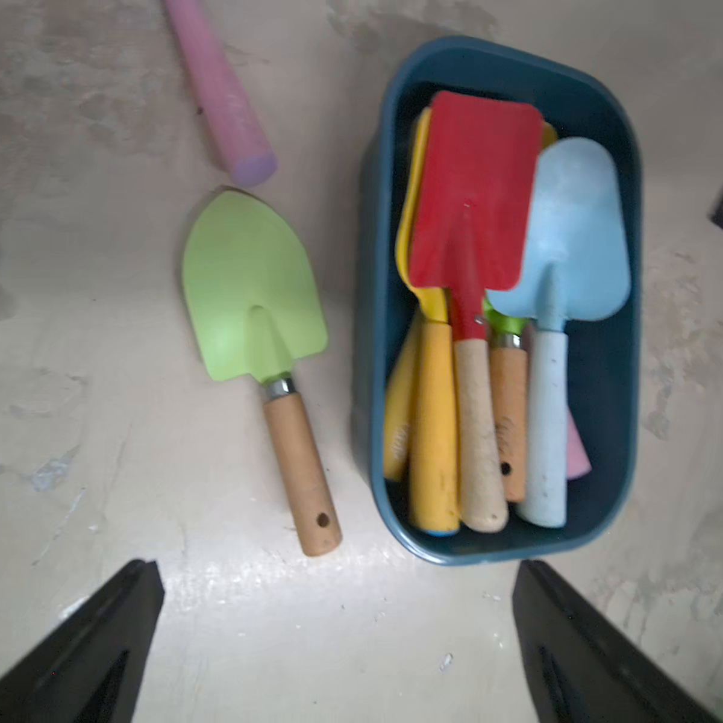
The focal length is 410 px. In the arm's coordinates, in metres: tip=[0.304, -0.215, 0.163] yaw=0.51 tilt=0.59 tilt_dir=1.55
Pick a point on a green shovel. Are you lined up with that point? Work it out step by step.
Green shovel: at (253, 295)
Spot straight below the gripper: (258, 454)
Gap right in the picture: about -0.004 m
Gap up in the picture: about 0.085 m
Picture right, in the arm's axes = (cos(yaw), sin(yaw)) = (cos(0.51), sin(0.51)) = (0.873, 0.488)
Picture up, in the arm's axes = (-sin(yaw), cos(yaw)) = (-0.488, 0.873)
Move = gap right * picture right + gap up * picture up = -0.004 * (0.873, 0.488) + 0.085 * (-0.488, 0.873) = (-0.045, 0.072) m
Target = tip + move = (0.304, -0.215) + (-0.045, 0.072) = (0.259, -0.143) m
Length of the move = sqrt((-0.045)^2 + 0.072^2) = 0.085 m
Lined up (within 0.02 m)? 0.085 >= 0.02, so no
